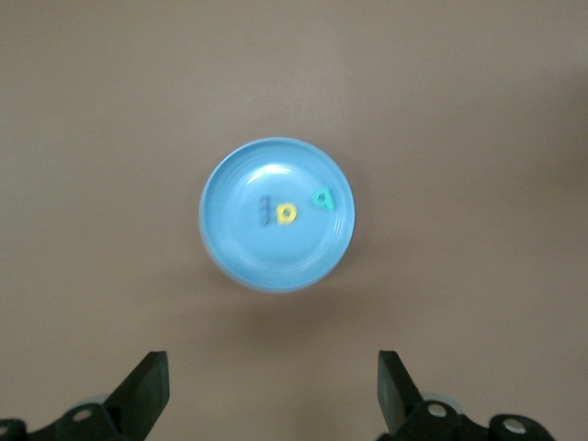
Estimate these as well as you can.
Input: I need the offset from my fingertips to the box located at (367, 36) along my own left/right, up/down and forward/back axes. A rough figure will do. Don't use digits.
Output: not in the image
